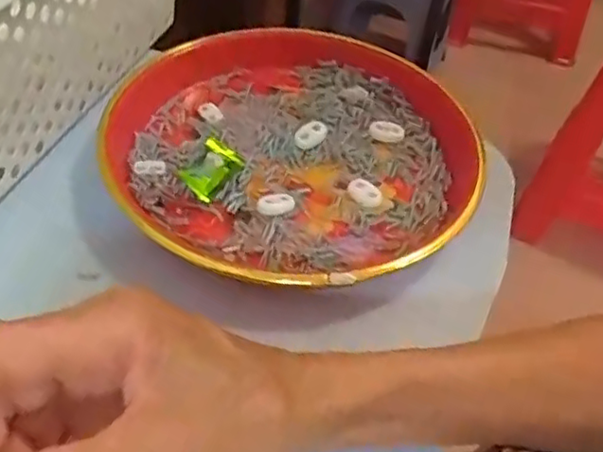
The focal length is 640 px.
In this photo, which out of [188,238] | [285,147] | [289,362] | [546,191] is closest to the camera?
[289,362]

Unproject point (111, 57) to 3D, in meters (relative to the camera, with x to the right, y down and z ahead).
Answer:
(-0.125, -0.111, 0.422)

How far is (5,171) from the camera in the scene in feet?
1.164

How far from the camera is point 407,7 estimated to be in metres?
2.168

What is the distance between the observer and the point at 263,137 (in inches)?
16.19

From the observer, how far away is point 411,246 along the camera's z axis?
359 mm

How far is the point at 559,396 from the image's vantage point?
10.56 inches

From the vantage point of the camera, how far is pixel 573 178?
141.3 cm

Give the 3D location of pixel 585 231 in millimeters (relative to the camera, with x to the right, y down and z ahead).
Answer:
(650, 12, 1475)

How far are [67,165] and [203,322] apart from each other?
0.197 meters

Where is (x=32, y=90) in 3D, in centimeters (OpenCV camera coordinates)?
(-14.7, -7.4, 35.3)

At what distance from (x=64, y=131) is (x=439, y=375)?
269 mm

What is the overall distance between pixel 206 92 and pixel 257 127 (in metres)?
0.049

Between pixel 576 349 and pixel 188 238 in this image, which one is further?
pixel 188 238

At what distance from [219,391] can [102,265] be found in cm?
15.4

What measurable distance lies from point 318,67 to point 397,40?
2031 mm

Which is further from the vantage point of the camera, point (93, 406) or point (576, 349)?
point (576, 349)

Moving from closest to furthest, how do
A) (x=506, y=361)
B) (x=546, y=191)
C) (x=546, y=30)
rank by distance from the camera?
1. (x=506, y=361)
2. (x=546, y=191)
3. (x=546, y=30)

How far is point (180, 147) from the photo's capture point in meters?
0.396

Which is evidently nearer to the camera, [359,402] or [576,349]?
[359,402]

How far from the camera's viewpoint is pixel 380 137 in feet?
1.366

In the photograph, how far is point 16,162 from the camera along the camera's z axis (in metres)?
0.360

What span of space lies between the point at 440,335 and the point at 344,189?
0.104 meters
